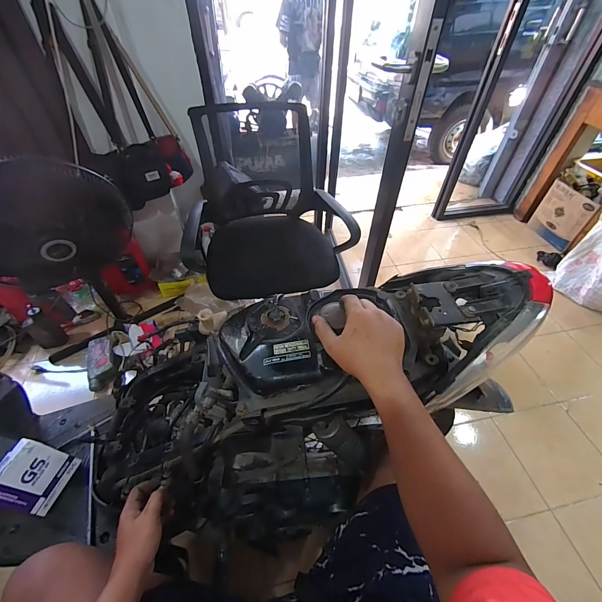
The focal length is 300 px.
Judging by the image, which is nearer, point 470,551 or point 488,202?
point 470,551

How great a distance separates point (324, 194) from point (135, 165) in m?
0.783

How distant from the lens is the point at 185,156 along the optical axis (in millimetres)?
1286

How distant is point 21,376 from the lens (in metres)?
1.322

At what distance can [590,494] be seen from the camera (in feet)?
3.172

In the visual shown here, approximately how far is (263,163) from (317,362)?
181.2 cm

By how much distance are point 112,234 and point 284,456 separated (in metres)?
1.078

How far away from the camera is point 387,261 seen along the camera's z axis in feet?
5.779

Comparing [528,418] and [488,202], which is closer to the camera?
[528,418]

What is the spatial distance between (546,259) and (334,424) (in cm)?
186.5

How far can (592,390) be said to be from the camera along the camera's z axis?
46.35 inches

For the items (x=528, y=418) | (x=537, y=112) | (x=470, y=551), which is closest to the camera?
(x=470, y=551)

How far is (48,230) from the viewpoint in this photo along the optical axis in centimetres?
96.0

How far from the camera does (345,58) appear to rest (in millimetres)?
1221

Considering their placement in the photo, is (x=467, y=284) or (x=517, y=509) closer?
(x=467, y=284)

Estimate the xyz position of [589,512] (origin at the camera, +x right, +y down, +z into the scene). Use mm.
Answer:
(898, 660, 935)

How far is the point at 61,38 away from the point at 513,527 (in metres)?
2.065

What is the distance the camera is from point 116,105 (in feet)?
3.561

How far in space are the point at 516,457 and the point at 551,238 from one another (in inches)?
60.54

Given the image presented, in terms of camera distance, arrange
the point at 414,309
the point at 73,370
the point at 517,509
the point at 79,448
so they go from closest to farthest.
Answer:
the point at 414,309 → the point at 79,448 → the point at 517,509 → the point at 73,370

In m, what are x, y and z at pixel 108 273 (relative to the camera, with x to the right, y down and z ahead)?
(-0.811, -0.114, 1.262)

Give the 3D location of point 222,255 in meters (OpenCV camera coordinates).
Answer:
(-0.290, -0.168, 1.103)

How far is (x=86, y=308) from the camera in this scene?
1455 millimetres
